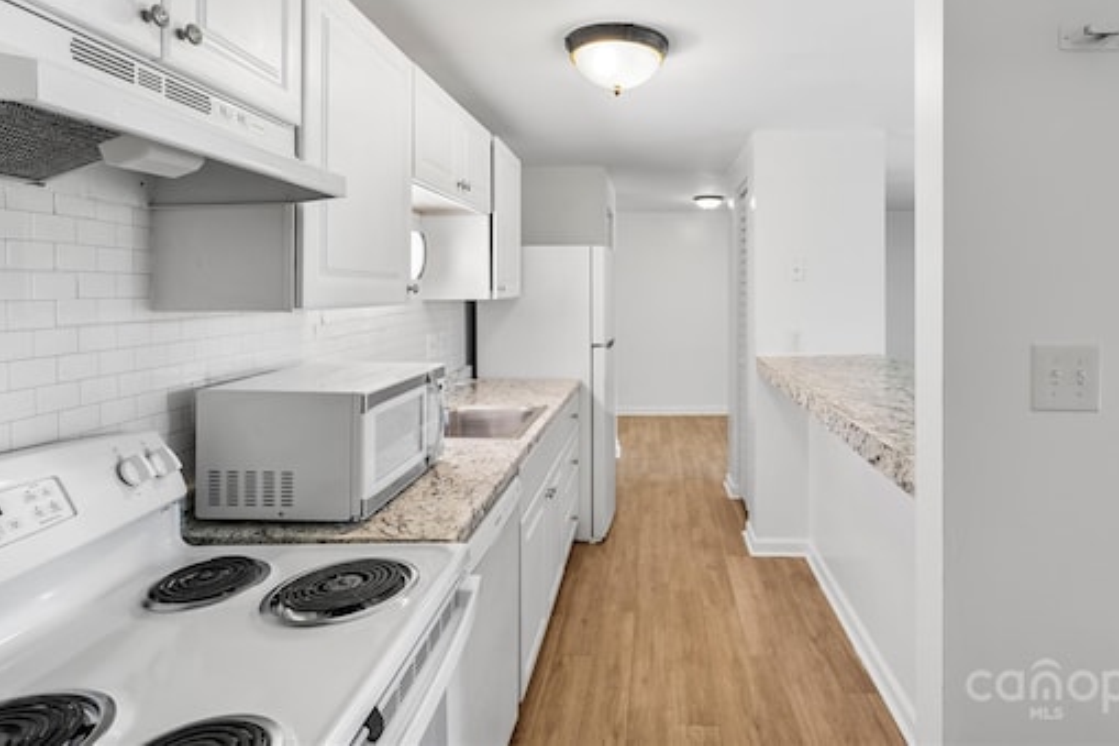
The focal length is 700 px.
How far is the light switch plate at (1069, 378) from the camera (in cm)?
129.1
